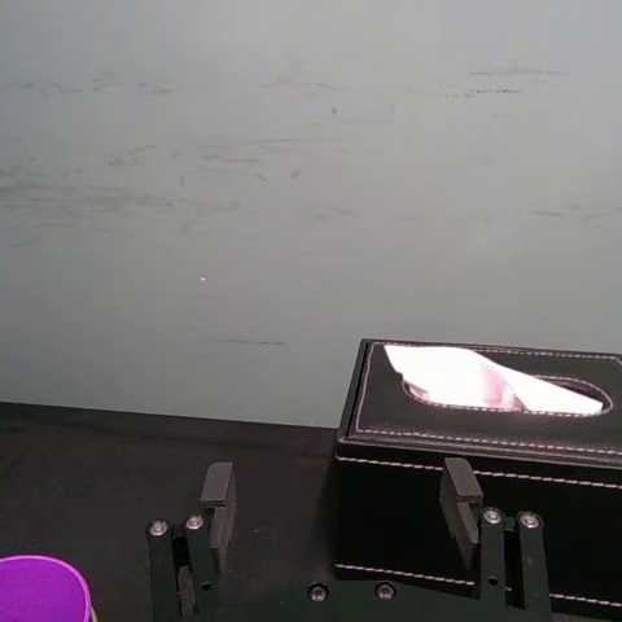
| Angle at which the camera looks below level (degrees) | 22 |
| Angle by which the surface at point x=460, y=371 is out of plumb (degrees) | 54 |
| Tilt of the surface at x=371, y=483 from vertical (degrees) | 1 |
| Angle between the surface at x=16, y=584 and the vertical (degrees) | 18 |
